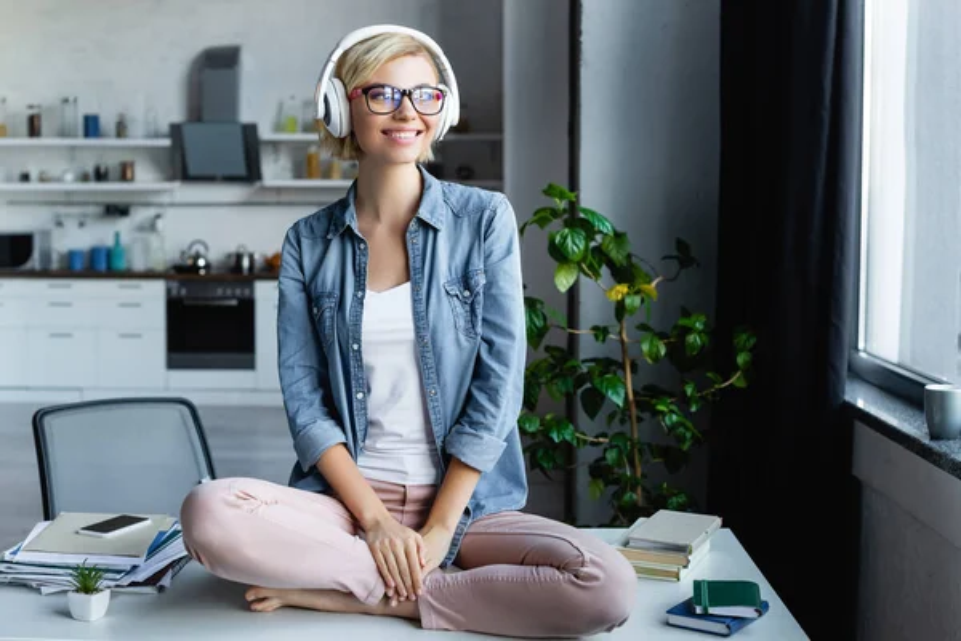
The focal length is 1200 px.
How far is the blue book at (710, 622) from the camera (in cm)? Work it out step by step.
Edges: (665, 611), (765, 614)
Actual size ≈ 15.1 cm
Apparent size = sqrt((765 - 665)^2 + (614 - 611)^2) = 100 px
Depth = focal length * actual size / apparent size = 1200 * 15.1 / 100 = 181.2 cm
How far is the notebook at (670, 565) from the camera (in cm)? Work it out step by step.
Edges: (622, 551), (710, 544)
Actual size ≈ 15.4 cm
Apparent size = sqrt((710 - 622)^2 + (551 - 544)^2) = 88 px
Depth = focal length * actual size / apparent size = 1200 * 15.4 / 88 = 210.0 cm
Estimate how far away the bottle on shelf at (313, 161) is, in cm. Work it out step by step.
Edges: (313, 144), (313, 179)
Actual size ≈ 23.2 cm
Apparent size = 179 - 144 = 35 px
Depth = focal length * actual size / apparent size = 1200 * 23.2 / 35 = 795.4 cm
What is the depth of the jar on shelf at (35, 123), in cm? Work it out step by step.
Edges: (34, 104), (34, 137)
Actual size ≈ 22.3 cm
Apparent size = 137 - 104 = 33 px
Depth = focal length * actual size / apparent size = 1200 * 22.3 / 33 = 810.9 cm
